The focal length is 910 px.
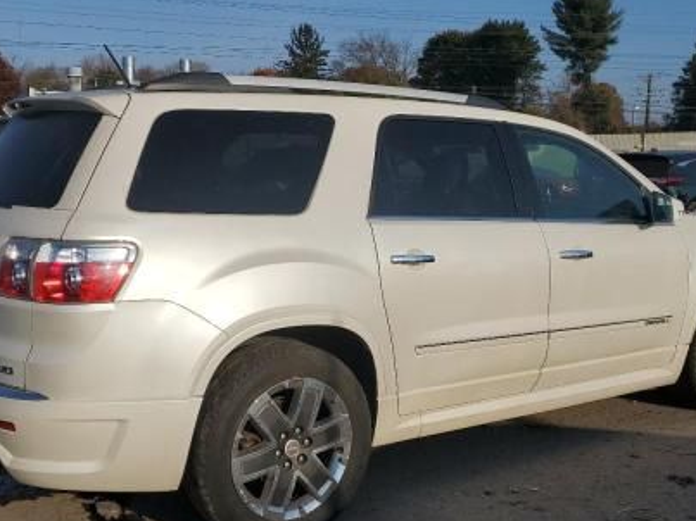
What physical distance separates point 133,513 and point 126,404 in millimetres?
1000

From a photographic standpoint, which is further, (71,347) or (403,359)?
(403,359)

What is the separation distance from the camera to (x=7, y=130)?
13.3 feet

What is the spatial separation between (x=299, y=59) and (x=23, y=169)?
60.8m

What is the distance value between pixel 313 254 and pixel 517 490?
1621 mm

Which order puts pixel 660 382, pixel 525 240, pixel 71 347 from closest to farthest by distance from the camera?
pixel 71 347
pixel 525 240
pixel 660 382

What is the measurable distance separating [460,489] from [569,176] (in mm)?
1754

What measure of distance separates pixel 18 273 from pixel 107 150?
22.0 inches

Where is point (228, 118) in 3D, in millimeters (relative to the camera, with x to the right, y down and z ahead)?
(-481, -574, 3670)

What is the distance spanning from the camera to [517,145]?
4.63 metres

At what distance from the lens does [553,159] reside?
486 centimetres

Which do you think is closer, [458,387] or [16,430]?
[16,430]

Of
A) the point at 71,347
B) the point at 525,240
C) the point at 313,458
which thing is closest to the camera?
the point at 71,347

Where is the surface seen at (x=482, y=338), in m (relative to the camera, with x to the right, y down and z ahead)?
(0.63, 0.37, 4.22)

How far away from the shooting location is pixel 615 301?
15.8ft

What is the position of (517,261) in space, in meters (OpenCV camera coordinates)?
(0.81, 0.00, 4.35)

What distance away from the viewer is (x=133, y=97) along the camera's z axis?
3.51 m

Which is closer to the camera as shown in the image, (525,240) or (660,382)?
(525,240)

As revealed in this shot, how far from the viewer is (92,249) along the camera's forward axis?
3192 millimetres

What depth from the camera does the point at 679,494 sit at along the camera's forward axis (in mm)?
4284

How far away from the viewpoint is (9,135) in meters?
3.99

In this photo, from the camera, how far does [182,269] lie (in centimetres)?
329

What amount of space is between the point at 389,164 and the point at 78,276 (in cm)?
152
